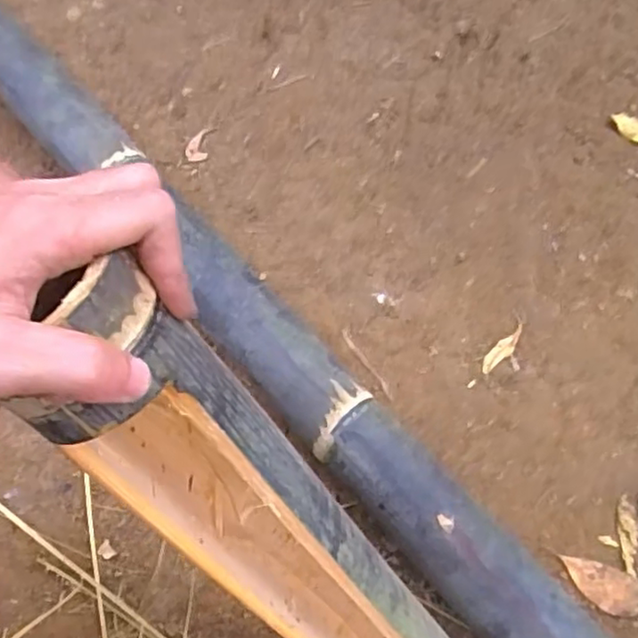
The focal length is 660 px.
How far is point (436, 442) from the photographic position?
0.691 metres

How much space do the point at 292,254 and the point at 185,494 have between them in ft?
1.539

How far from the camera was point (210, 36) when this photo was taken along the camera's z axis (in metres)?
0.984

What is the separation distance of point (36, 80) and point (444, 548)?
703mm

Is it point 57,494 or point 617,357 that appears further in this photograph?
point 617,357

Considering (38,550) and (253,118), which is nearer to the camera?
(38,550)

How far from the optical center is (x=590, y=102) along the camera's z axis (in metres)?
0.927

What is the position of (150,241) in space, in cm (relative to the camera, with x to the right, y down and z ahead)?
(-6.3, -2.7, 24.4)

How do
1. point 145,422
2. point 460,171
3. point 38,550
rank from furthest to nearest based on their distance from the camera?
point 460,171 → point 38,550 → point 145,422

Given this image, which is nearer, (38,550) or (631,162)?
(38,550)

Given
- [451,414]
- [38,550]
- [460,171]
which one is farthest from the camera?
[460,171]

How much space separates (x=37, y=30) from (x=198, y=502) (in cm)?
83.7

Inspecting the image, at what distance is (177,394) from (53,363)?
2.52 inches

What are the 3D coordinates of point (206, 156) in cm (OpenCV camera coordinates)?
(-14.4, -19.8, 84.4)

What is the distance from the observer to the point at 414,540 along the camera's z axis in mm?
569

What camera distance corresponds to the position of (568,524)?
657mm

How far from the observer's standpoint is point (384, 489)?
0.581 meters

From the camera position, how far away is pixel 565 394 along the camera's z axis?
715mm

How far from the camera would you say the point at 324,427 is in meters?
0.609

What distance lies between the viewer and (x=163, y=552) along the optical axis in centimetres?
60.0

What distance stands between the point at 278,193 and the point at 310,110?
0.453ft

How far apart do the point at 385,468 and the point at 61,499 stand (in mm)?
321

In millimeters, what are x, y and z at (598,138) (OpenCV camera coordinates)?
(348, -221, 904)
